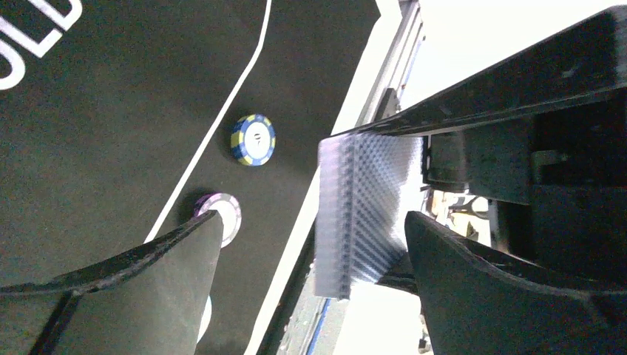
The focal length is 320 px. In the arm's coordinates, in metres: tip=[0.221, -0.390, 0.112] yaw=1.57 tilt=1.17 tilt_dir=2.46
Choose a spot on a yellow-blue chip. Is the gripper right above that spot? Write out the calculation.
Yellow-blue chip: at (253, 138)
Going straight down, the gripper lands at: (310, 215)
Error right in the picture ≈ 0.059 m (measured parallel to the ground, though from here the point appears left of the landing spot)
Error up in the picture ≈ 0.040 m
Picture right, in the arm's axes = (cos(yaw), sin(yaw)) = (cos(1.57), sin(1.57)) = (0.001, 1.000)
Picture up, in the arm's axes = (-sin(yaw), cos(yaw)) = (-1.000, 0.001)
Move = error right × picture right + error up × picture up = 0.059 × (0.001, 1.000) + 0.040 × (-1.000, 0.001) = (-0.040, 0.059) m
Target = tip + move = (0.221, -0.390) + (-0.040, 0.059) = (0.181, -0.331) m
Length of the move = √((-0.040)² + 0.059²) = 0.071 m
Lined up (within 0.02 m)? 0.071 ≥ 0.02, so no
